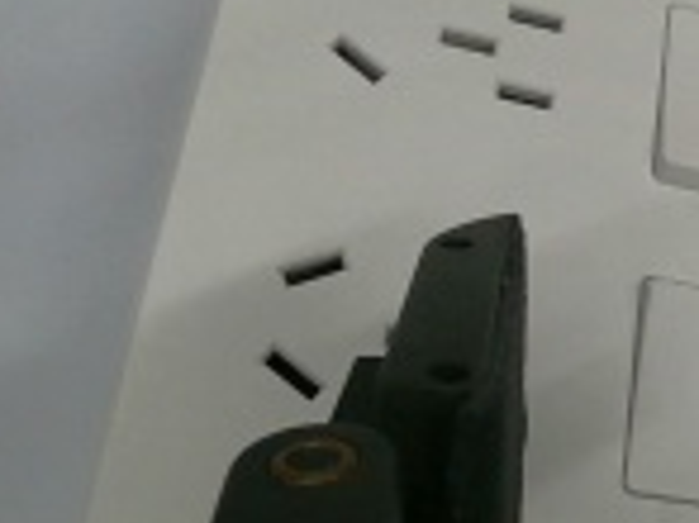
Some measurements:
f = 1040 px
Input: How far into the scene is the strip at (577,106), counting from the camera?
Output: 143 millimeters
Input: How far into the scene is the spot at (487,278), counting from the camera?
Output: 91 millimeters
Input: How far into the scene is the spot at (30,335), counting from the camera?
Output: 155 millimeters
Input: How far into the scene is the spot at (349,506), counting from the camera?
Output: 69 millimeters
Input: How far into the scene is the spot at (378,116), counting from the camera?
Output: 142 millimeters
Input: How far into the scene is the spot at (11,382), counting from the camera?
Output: 153 millimeters
